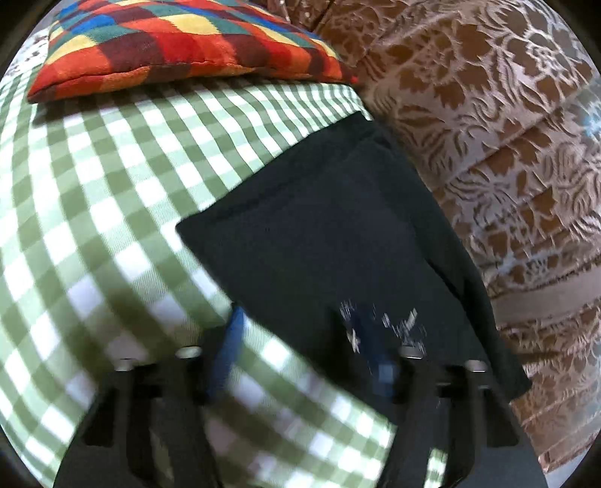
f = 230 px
<question>I'm trying to figure out if the spot at (380, 77) or the spot at (440, 86) is closer to the camera. Which?</question>
<answer>The spot at (440, 86).</answer>
<question>Depth of the spot at (383, 280) minus depth of the spot at (257, 327)?</question>
<answer>5.9 cm.</answer>
<question>Between the spot at (459, 85) and the spot at (295, 446), which is at greater depth?</question>
<answer>The spot at (459, 85).</answer>
<question>Distance of the spot at (383, 280) relative to the spot at (440, 86)?</question>
<answer>31.4 cm.</answer>
